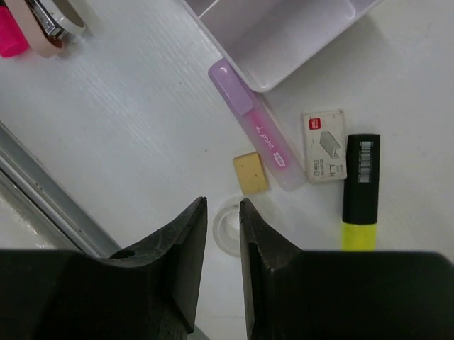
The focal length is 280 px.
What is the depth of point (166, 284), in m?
0.070
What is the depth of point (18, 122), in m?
0.261
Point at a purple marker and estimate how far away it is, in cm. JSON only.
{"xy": [255, 131], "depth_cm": 22.2}
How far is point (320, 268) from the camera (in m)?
0.032
